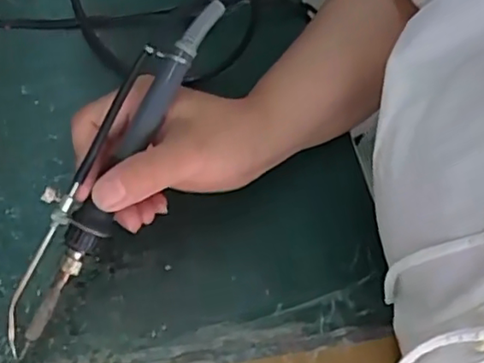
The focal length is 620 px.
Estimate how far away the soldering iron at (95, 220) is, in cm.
31.5
